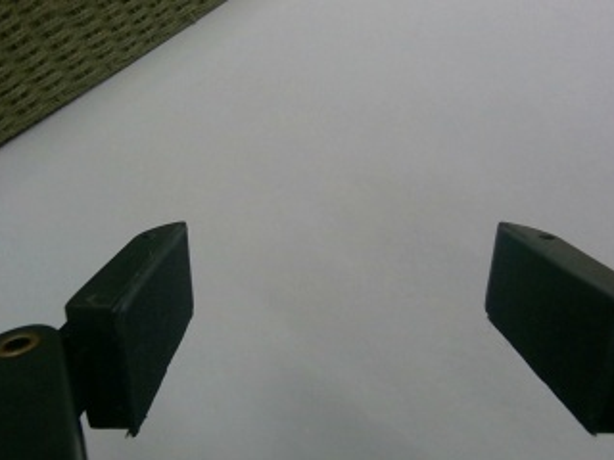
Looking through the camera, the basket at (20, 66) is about 0.332 metres away.
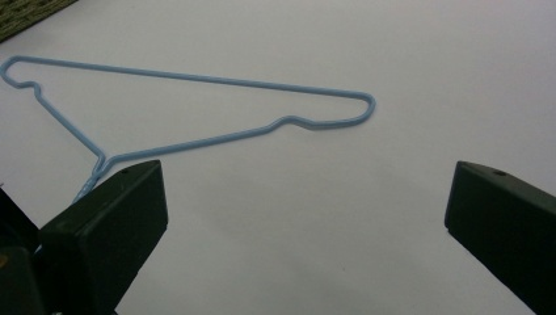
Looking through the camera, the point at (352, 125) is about 0.226 metres away.
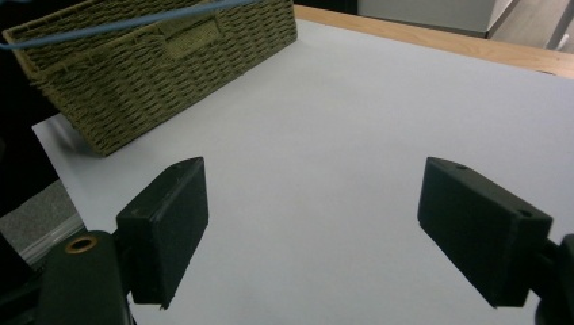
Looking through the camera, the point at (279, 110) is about 0.401 metres away.
